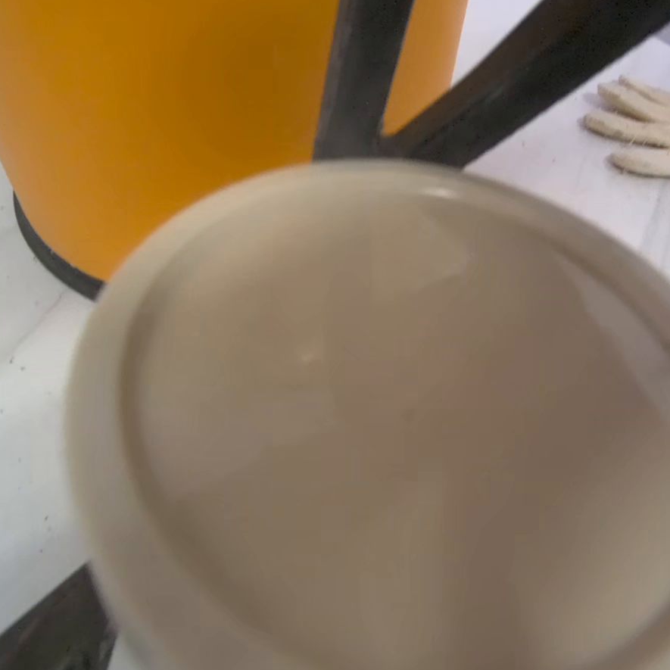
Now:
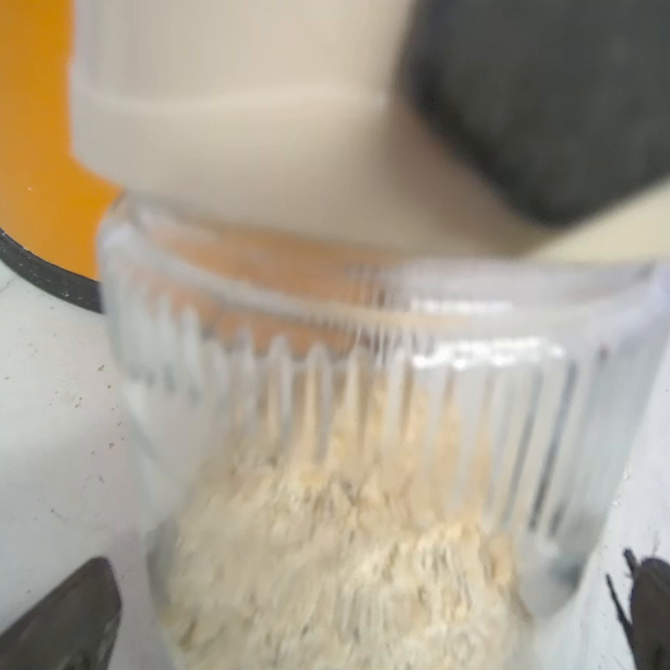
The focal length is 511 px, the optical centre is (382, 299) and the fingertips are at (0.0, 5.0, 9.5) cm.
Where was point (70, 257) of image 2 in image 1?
[110, 270]
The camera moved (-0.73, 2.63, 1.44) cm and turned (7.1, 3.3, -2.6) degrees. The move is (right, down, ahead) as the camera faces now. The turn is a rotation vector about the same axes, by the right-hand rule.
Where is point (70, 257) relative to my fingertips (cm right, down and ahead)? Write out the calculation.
Match in image 1: (110, 270)
Lens distortion: small
With the camera's turn undone = (110, 270) rotated by (-7.1, -3.3, 2.6) degrees = (71, 320)
Shift in y = 320 - 257 = 63 px
Pixels from centre = 320 - 299 = 21 px
Depth = (focal length · move down - pixels from centre · move ahead) / shift = (511 · 2.63 - 21 · 1.44) / 63 = (1343.93 - 30.24) / 63 = 1313.69 / 63 = 20.9 cm
Right of the camera = (x - centre x) · depth / focal length = (70 - 382) · 20.9 / 511 = -12.8 cm
Down from the camera = (y - centre y) · depth / focal length = (257 - 299) · 20.9 / 511 = -1.7 cm
From the fingertips = (right, down, depth) - fingertips = (-12.8, -1.7, 20.9) - (0.0, 5.0, 9.5) = (-12.8, -6.7, 11.4) cm
Would closing now pinch that exact spot? no
